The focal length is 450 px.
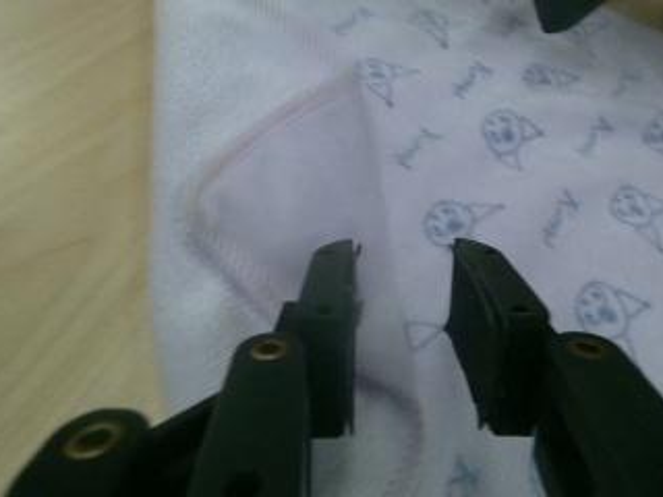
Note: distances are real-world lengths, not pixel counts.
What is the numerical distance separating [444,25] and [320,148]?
0.11 m

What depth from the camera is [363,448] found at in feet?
0.30

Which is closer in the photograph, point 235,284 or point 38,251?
point 235,284

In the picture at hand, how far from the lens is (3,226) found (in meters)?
0.13

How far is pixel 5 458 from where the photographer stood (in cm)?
10.6

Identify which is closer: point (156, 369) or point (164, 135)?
point (156, 369)

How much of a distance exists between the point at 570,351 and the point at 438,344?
4.8 cm

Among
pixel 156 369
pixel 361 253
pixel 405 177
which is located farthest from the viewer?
pixel 405 177

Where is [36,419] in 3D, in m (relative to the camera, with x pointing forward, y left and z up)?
(0.110, 0.069, -0.040)

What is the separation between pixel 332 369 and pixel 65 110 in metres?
0.14

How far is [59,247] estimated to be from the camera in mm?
133

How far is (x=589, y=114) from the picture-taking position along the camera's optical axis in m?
0.19

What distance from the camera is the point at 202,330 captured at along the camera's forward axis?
9.9cm

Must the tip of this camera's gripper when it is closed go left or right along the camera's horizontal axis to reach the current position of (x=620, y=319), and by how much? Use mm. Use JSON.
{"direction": "right", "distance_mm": 74}

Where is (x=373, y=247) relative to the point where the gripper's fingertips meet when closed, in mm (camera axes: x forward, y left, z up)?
(19, 5, 8)

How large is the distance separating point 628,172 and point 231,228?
16.4 centimetres

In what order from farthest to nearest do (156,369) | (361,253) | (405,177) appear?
(405,177)
(361,253)
(156,369)

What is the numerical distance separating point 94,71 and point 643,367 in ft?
0.68

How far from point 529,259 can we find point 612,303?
0.098 ft

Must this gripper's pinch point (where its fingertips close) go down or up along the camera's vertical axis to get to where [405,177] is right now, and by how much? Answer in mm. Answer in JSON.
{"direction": "up", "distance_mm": 33}

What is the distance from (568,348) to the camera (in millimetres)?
67

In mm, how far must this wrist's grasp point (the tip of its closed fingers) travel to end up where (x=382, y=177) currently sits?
54

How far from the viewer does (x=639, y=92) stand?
21.0 centimetres

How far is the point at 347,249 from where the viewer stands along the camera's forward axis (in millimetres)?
101

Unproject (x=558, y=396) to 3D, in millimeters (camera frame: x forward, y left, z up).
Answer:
(63, -33, -22)

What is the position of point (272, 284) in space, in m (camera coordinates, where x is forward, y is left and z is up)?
(0.107, 0.014, -0.009)

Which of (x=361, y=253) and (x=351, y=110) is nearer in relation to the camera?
(x=361, y=253)
